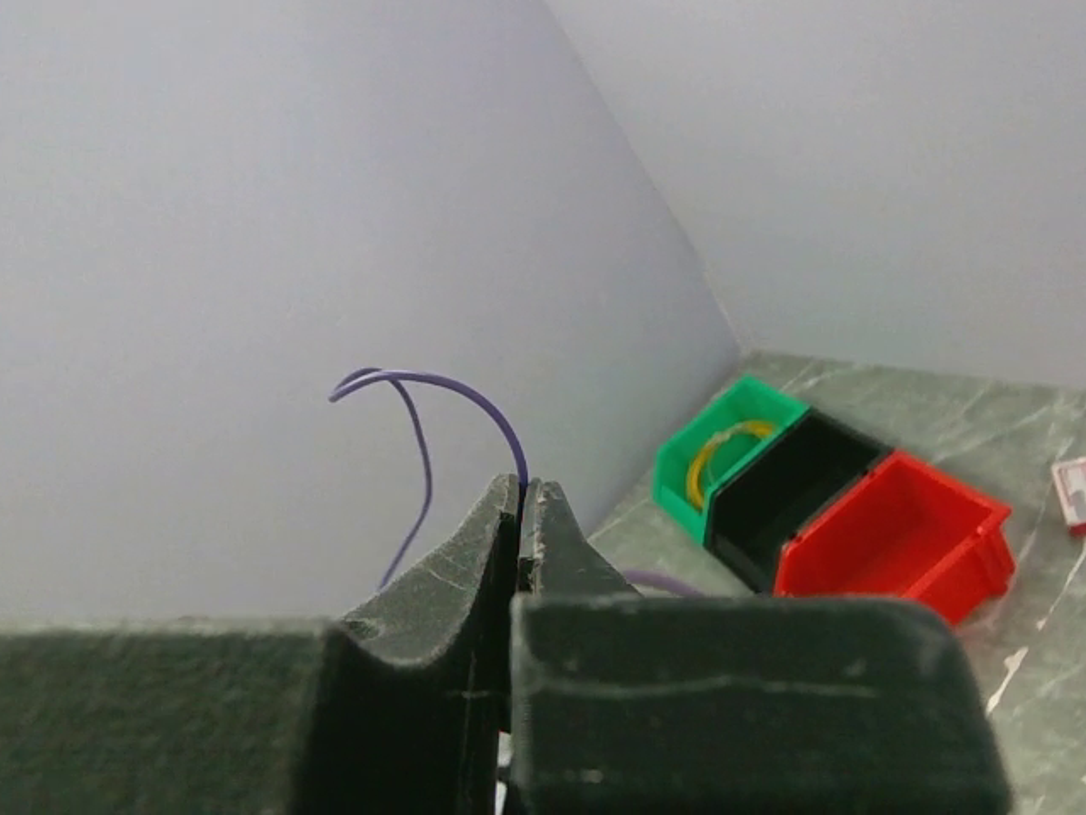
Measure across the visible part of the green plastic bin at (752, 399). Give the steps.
True size ≈ 18.4 cm
Edge pixels: (667, 512), (769, 386)
Size in pixels = √((769 - 667)² + (512 - 386)²) = 162 px
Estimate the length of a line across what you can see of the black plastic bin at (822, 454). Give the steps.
True size ≈ 18.3 cm
Edge pixels: (724, 563), (843, 423)
Size in pixels = √((843 - 724)² + (563 - 423)²) = 184 px
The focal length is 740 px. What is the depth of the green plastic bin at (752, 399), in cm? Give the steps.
Depth = focal length × true size / size in pixels = 740 × 18.4 / 162 = 84.0 cm
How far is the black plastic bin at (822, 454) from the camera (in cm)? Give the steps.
Depth = focal length × true size / size in pixels = 740 × 18.3 / 184 = 73.6 cm
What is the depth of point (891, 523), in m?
0.673
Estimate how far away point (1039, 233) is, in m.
0.617
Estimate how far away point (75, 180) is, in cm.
63.4
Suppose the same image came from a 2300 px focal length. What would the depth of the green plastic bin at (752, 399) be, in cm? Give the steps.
Depth = focal length × true size / size in pixels = 2300 × 18.4 / 162 = 261.2 cm
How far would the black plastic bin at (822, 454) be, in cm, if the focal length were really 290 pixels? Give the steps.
Depth = focal length × true size / size in pixels = 290 × 18.3 / 184 = 28.8 cm
